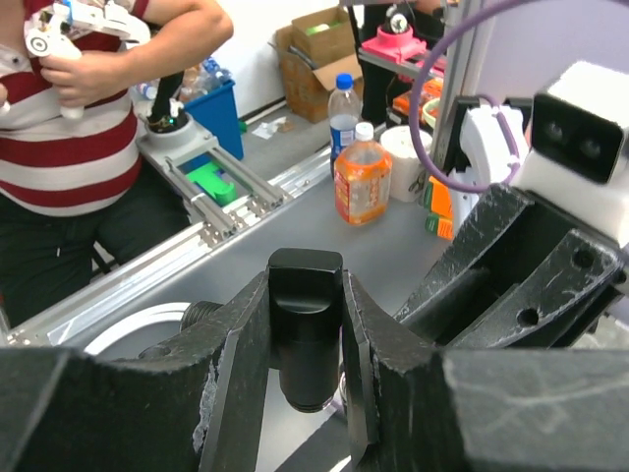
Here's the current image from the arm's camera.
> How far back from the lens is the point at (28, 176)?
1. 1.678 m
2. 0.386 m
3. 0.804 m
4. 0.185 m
3
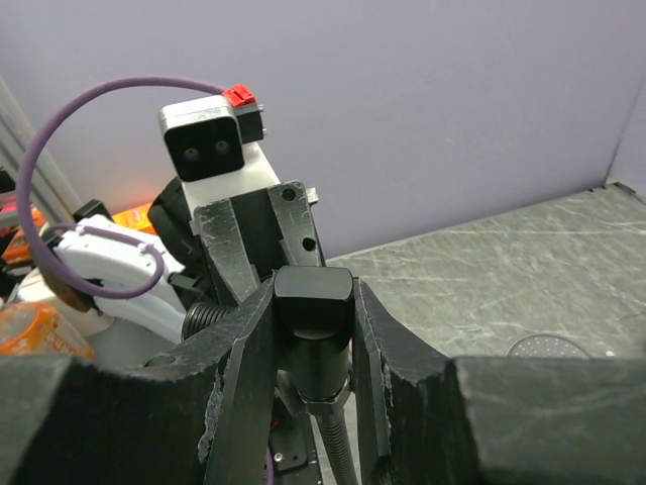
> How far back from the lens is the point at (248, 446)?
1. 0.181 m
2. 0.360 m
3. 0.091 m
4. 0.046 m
3
